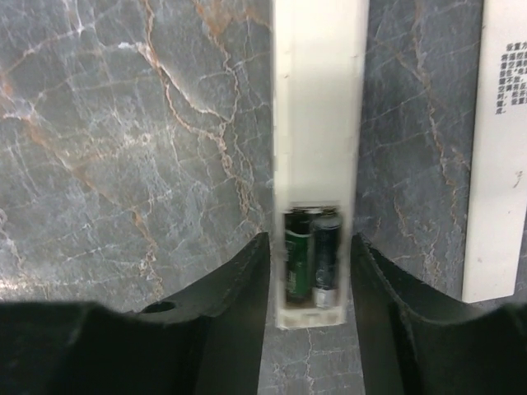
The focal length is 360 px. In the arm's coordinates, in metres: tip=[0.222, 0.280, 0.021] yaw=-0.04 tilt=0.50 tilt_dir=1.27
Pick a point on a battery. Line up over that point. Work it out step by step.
Battery: at (327, 225)
Where the gripper would land: (310, 238)
Gap right in the image: about 0.006 m
Gap up in the image: about 0.010 m
Image right, in the arm's axes = (cos(yaw), sin(yaw)) = (cos(-0.04), sin(-0.04)) = (0.999, -0.040)
Image up, in the arm's axes = (-sin(yaw), cos(yaw)) = (0.040, 0.999)
Move = gap right * image right + gap up * image up = 0.006 * (0.999, -0.040) + 0.010 * (0.040, 0.999) = (0.006, 0.010) m
New position = tip + move = (0.222, 0.280) + (0.006, 0.010) = (0.228, 0.290) m
Distance to move = sqrt(0.006^2 + 0.010^2) = 0.012 m
Already lined up (within 0.02 m)? 0.012 < 0.02, so yes
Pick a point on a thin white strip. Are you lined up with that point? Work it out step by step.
Thin white strip: at (518, 20)
Where the gripper would land: (310, 238)
Gap right in the image: about 0.080 m
Gap up in the image: about 0.084 m
Image right, in the arm's axes = (cos(yaw), sin(yaw)) = (cos(-0.04), sin(-0.04)) = (0.999, -0.040)
Image up, in the arm's axes = (-sin(yaw), cos(yaw)) = (0.040, 0.999)
Move = gap right * image right + gap up * image up = 0.080 * (0.999, -0.040) + 0.084 * (0.040, 0.999) = (0.083, 0.081) m
New position = tip + move = (0.222, 0.280) + (0.083, 0.081) = (0.305, 0.361) m
Distance to move = sqrt(0.083^2 + 0.081^2) = 0.116 m
Lined up (within 0.02 m)? 0.116 >= 0.02, so no
